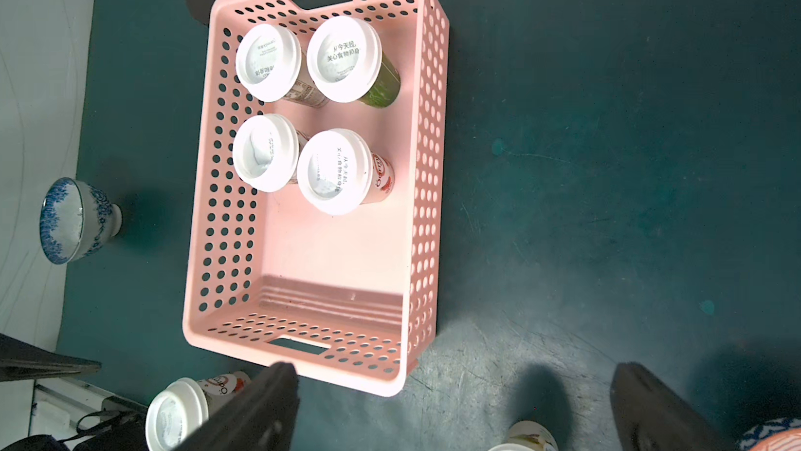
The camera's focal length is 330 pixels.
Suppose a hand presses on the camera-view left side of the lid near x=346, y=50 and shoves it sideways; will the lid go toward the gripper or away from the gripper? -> toward the gripper
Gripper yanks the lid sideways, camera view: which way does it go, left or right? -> right
